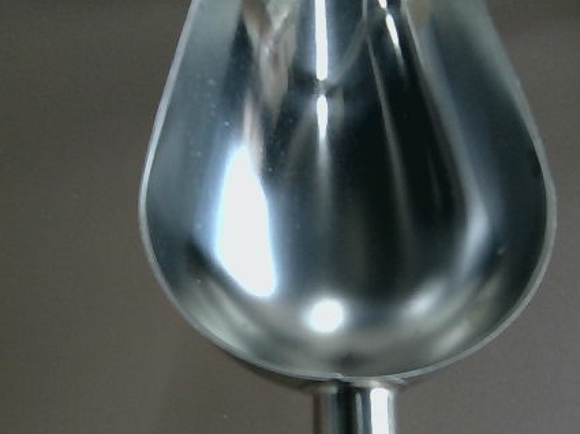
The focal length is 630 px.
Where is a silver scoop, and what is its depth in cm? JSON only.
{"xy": [347, 208], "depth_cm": 15.0}
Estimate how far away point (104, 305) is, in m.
0.300
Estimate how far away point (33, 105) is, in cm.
32.8
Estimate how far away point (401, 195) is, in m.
0.151
